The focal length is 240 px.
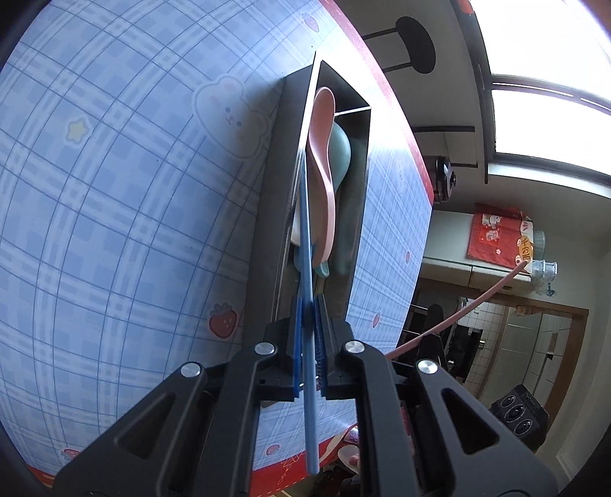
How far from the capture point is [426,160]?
1141 mm

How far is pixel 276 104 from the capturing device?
0.17 m

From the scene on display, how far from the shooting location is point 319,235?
188 millimetres

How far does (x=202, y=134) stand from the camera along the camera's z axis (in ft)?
0.44

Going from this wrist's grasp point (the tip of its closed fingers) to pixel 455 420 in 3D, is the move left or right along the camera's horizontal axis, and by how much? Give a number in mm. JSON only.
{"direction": "right", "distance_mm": 47}

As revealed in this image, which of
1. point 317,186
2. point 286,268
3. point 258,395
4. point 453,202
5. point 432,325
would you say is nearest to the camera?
point 258,395

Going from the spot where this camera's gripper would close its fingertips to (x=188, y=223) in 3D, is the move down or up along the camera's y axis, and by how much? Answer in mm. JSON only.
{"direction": "up", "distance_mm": 49}

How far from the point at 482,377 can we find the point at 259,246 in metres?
4.41

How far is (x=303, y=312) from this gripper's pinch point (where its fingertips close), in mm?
9

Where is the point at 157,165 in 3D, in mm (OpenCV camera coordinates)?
(-89, -48, 116)

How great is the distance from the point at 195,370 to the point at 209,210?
11.0 cm

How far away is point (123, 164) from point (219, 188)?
6.9 centimetres

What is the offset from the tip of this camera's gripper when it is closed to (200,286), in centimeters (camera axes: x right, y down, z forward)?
(-7.3, -0.7, 2.0)

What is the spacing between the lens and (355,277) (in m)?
0.31

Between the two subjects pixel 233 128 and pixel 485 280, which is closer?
pixel 233 128

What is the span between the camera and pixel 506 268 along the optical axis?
4.050 ft

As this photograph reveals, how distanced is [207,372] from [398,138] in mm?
430

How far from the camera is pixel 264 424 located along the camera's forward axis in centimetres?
21.6

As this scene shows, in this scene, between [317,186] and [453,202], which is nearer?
[317,186]

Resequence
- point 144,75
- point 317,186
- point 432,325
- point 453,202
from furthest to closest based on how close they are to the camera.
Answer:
point 453,202, point 432,325, point 317,186, point 144,75

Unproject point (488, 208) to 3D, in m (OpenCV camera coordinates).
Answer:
(1.463, -0.292, 1.445)

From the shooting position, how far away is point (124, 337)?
109 mm

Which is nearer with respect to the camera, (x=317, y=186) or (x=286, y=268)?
(x=317, y=186)

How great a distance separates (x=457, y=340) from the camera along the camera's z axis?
9.958 feet

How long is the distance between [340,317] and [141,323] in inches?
6.77

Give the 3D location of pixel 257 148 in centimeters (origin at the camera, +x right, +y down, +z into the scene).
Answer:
(-3.7, -7.5, 16.8)

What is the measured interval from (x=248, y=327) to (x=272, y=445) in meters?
0.22
